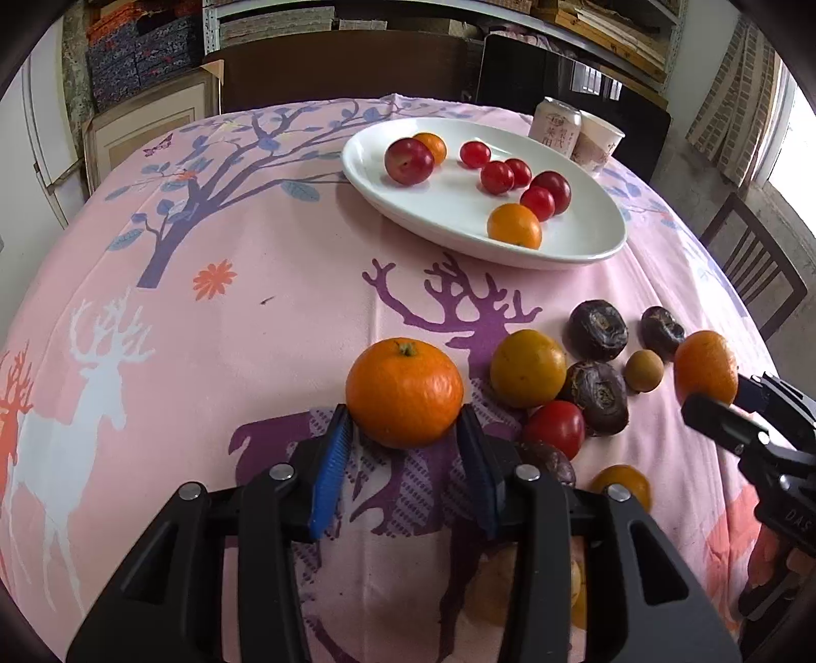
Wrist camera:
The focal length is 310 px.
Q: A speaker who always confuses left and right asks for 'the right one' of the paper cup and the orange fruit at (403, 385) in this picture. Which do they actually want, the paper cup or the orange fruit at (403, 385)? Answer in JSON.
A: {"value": "the orange fruit"}
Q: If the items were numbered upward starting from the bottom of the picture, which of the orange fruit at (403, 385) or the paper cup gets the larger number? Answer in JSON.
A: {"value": "the paper cup"}
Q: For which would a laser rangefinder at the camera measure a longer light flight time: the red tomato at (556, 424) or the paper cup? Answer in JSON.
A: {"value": "the paper cup"}
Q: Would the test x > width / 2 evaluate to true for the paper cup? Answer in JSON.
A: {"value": "yes"}
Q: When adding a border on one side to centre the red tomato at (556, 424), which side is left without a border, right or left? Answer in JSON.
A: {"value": "left"}
